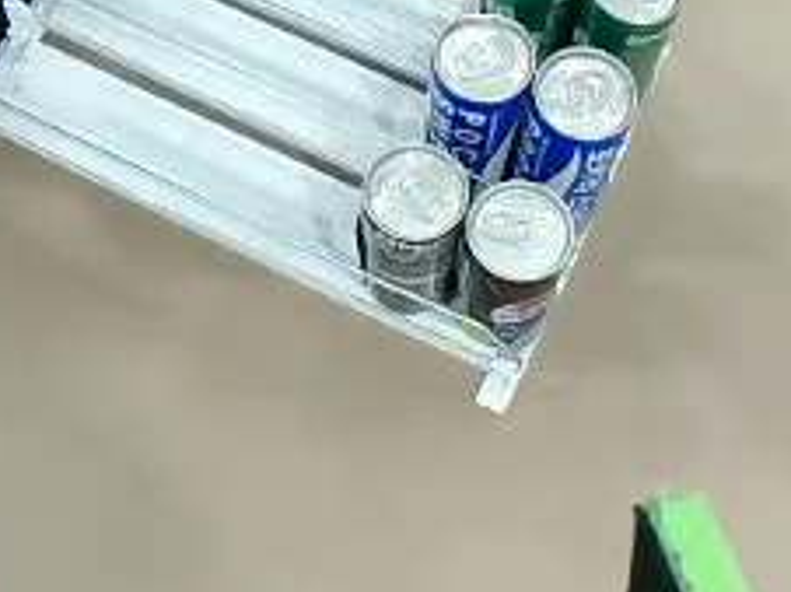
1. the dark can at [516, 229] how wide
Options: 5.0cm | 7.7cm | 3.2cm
5.0cm
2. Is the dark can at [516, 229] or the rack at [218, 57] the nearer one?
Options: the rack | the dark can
the dark can
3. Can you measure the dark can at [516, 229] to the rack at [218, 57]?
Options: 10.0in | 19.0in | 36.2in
10.0in
